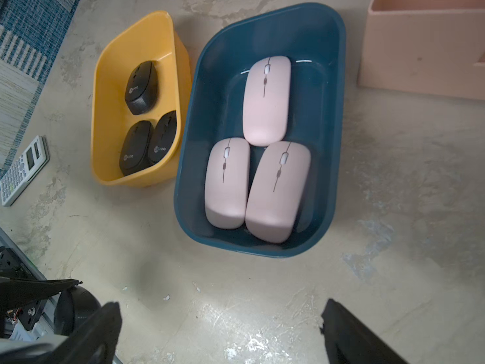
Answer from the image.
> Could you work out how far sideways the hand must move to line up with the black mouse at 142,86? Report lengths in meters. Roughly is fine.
left: 0.13 meters
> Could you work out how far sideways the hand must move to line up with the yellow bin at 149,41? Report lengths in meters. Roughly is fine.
left: 0.12 meters
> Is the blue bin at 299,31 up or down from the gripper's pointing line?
up
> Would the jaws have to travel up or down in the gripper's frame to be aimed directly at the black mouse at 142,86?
up
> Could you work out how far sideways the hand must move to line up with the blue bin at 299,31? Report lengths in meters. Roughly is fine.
right: 0.09 meters
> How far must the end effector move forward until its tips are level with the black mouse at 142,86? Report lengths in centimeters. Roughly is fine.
34 centimeters
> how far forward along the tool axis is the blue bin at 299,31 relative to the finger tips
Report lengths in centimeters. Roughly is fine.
24 centimeters
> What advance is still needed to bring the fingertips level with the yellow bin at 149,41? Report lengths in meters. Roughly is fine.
0.38 meters
